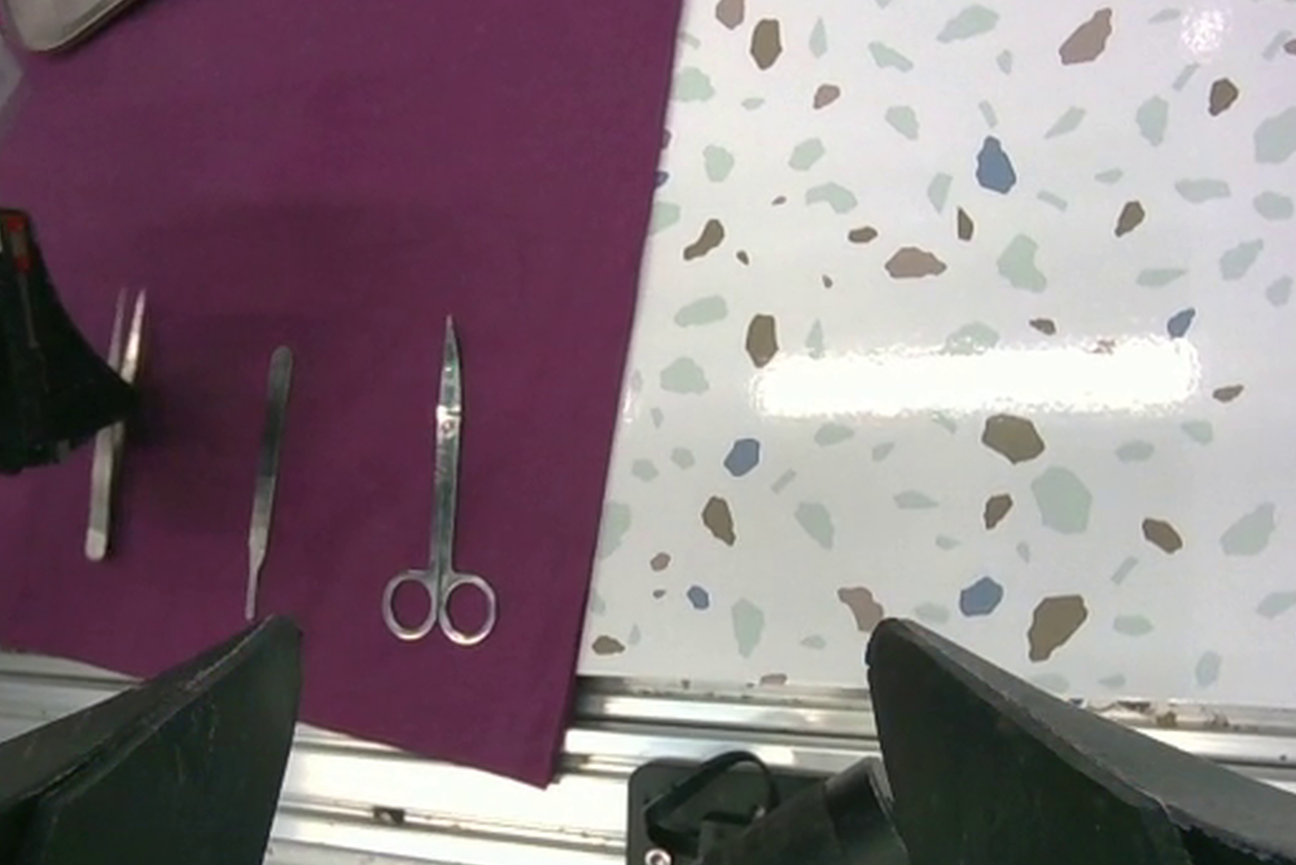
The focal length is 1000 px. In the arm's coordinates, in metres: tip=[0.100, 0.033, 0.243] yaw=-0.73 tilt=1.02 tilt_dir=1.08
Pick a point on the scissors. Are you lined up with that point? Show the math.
Scissors: at (434, 578)
Spot straight below the gripper: (813, 631)
Offset right in the image ~ -0.156 m
Offset up in the image ~ 0.021 m
Image right, in the arm's axes = (cos(yaw), sin(yaw)) = (cos(-0.73), sin(-0.73)) = (0.745, -0.667)
Image up, in the arm's axes = (-sin(yaw), cos(yaw)) = (0.667, 0.745)
Move = offset right * image right + offset up * image up = -0.156 * (0.745, -0.667) + 0.021 * (0.667, 0.745) = (-0.102, 0.120) m
New position = tip + move = (0.100, 0.033) + (-0.102, 0.120) = (-0.002, 0.153) m
Length of the move = sqrt((-0.102)**2 + 0.120**2) = 0.157 m
Lined up (within 0.02 m)? 0.157 >= 0.02, so no
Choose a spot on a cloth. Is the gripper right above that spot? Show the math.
Cloth: at (374, 129)
Spot straight below the gripper: (813, 631)
Offset right in the image ~ -0.189 m
Offset up in the image ~ 0.224 m
Image right, in the arm's axes = (cos(yaw), sin(yaw)) = (cos(-0.73), sin(-0.73)) = (0.745, -0.667)
Image up, in the arm's axes = (-sin(yaw), cos(yaw)) = (0.667, 0.745)
Move = offset right * image right + offset up * image up = -0.189 * (0.745, -0.667) + 0.224 * (0.667, 0.745) = (0.009, 0.293) m
New position = tip + move = (0.100, 0.033) + (0.009, 0.293) = (0.109, 0.326) m
Length of the move = sqrt(0.009**2 + 0.293**2) = 0.293 m
Lined up (within 0.02 m)? 0.293 >= 0.02, so no
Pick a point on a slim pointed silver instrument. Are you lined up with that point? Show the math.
Slim pointed silver instrument: at (278, 394)
Spot straight below the gripper: (813, 631)
Offset right in the image ~ -0.239 m
Offset up in the image ~ 0.107 m
Image right, in the arm's axes = (cos(yaw), sin(yaw)) = (cos(-0.73), sin(-0.73)) = (0.745, -0.667)
Image up, in the arm's axes = (-sin(yaw), cos(yaw)) = (0.667, 0.745)
Move = offset right * image right + offset up * image up = -0.239 * (0.745, -0.667) + 0.107 * (0.667, 0.745) = (-0.107, 0.239) m
New position = tip + move = (0.100, 0.033) + (-0.107, 0.239) = (-0.007, 0.272) m
Length of the move = sqrt((-0.107)**2 + 0.239**2) = 0.262 m
Lined up (within 0.02 m)? 0.262 >= 0.02, so no
